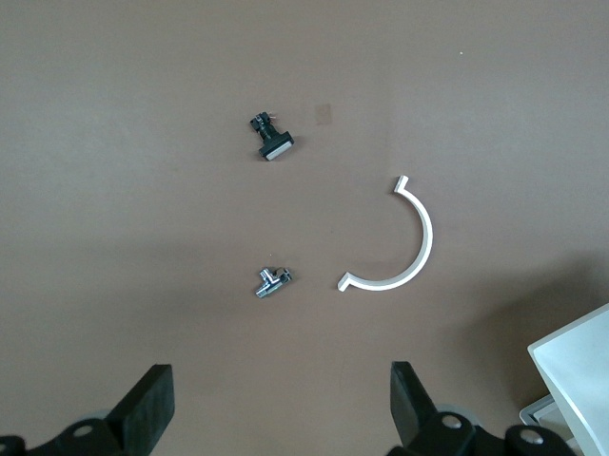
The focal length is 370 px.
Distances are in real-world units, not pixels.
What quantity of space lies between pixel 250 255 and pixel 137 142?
9.39 inches

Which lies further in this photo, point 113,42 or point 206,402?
point 206,402

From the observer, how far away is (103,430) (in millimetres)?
104

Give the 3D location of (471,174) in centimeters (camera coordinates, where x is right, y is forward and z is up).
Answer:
(24.4, 54.5, 8.6)

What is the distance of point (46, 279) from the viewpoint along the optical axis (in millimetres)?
578

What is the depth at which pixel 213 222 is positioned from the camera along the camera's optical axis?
22.10 inches

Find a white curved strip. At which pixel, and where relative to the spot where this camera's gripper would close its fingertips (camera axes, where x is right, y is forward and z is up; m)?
[427,239], offset (0.188, 0.379, 0.051)

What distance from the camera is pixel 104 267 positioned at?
1.883ft

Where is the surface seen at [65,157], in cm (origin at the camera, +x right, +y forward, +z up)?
(-36.6, 55.1, 11.3)

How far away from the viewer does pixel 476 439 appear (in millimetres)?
99

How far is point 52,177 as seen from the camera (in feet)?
1.824

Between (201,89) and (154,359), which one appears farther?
(154,359)

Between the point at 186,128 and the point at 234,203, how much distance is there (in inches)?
5.16

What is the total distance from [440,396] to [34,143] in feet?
2.440

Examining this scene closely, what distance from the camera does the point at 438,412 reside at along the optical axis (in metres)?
0.114

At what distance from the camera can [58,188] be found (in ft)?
1.831

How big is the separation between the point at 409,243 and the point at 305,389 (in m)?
0.287
